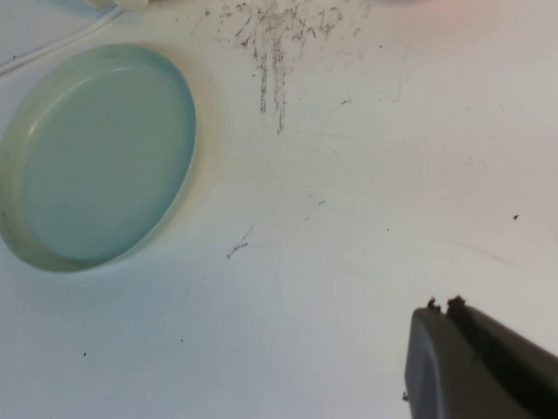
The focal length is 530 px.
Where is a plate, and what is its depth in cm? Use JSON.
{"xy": [98, 146], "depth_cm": 41.1}
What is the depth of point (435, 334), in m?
0.097
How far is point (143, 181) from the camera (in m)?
0.383
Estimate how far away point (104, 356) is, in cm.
36.0
